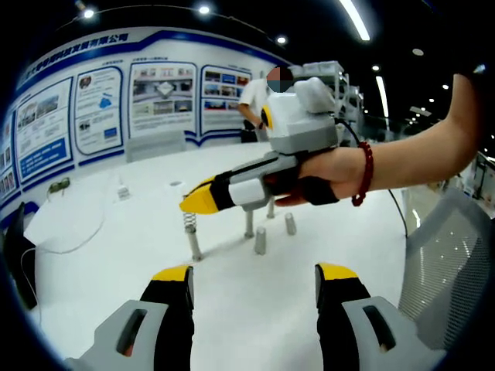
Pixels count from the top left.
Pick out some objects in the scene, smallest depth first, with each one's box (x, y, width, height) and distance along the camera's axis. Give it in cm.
1. metal cylinder: [186, 225, 17, 36]; 19.1 cm
2. metal cylinder: [254, 226, 12, 29]; 23.4 cm
3. metal cylinder: [244, 211, 10, 28]; 26.4 cm
4. metal cylinder: [285, 213, 11, 23]; 28.0 cm
5. metal cylinder: [267, 196, 8, 23]; 31.4 cm
6. grey mesh chair: [125, 131, 61, 31]; 87.3 cm

